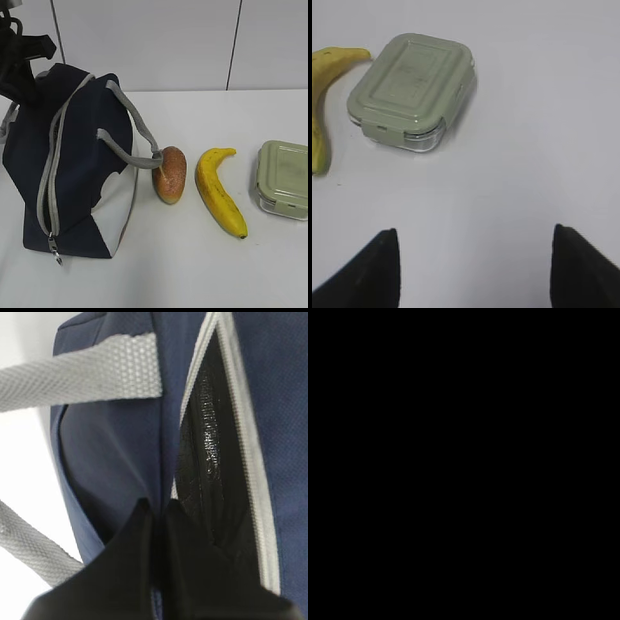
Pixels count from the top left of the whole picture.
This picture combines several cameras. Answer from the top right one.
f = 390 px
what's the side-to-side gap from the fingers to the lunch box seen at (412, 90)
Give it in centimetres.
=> left by 5.9 centimeters
